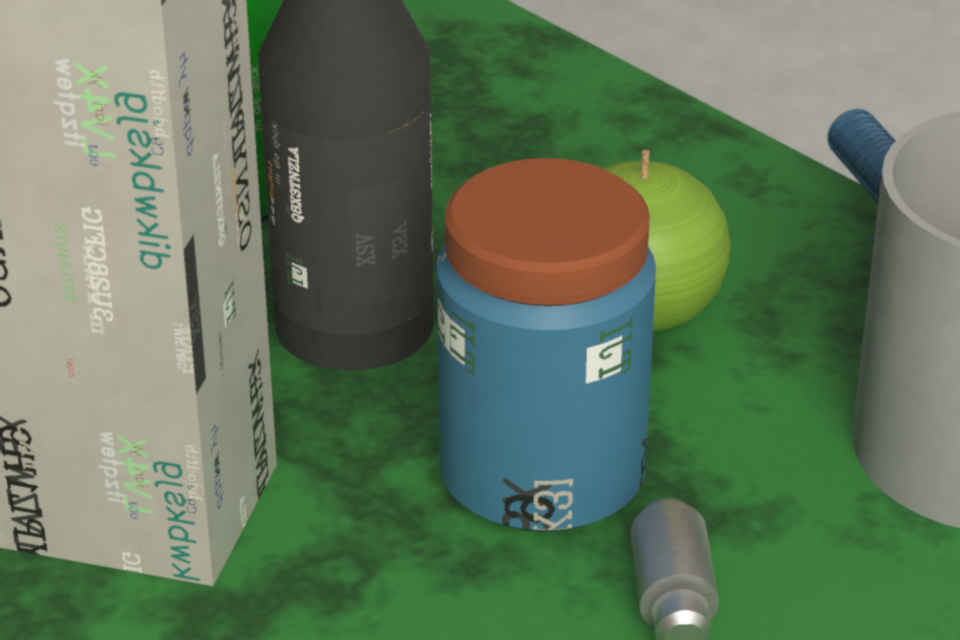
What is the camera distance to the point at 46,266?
25.75 inches

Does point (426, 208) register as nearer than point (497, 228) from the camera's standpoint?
No

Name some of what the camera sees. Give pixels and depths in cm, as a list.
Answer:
- jar [545,343]: 68.0 cm

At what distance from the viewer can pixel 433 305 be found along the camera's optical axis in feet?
2.671

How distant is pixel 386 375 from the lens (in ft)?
2.606

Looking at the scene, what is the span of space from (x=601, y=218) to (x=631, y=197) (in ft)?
0.048

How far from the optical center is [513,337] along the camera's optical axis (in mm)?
681

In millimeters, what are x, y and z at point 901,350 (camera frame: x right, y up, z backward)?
(126, -9, -713)

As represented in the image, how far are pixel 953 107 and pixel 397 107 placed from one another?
1750mm

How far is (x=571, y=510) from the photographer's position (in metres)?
0.718

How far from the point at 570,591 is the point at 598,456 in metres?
0.041

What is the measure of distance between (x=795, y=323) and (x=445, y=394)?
0.517ft

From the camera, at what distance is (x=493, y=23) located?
0.992 metres

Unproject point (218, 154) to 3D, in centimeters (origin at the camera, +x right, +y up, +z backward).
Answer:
(-7.2, 4.6, -65.5)

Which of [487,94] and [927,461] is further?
[487,94]

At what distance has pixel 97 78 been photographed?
2.012ft

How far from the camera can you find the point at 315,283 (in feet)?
2.553
